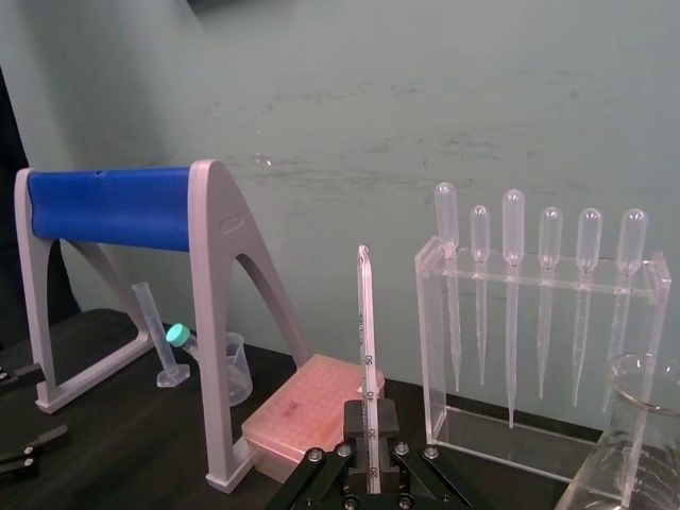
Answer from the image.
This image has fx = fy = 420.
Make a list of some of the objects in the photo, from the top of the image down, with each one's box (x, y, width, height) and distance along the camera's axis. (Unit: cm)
blue and white stand: [15, 160, 294, 333], 31.9 cm
plastic transfer pipette: [436, 183, 26, 208], 29.4 cm
plastic transfer pipette: [503, 190, 22, 238], 28.0 cm
plastic transfer pipette: [470, 205, 21, 180], 29.5 cm
plastic transfer pipette: [537, 207, 26, 191], 27.3 cm
plastic transfer pipette: [573, 208, 29, 198], 26.2 cm
plastic transfer pipette: [602, 209, 46, 202], 25.2 cm
clear acrylic rack: [415, 237, 257, 244], 34.2 cm
plastic graduated cylinder: [166, 323, 87, 84], 47.4 cm
tube with teal cap: [166, 323, 32, 37], 41.6 cm
clear plastic beaker: [226, 333, 27, 74], 47.2 cm
clear glass flask: [556, 354, 124, 156], 22.6 cm
pink pipette tip box: [242, 355, 121, 126], 36.9 cm

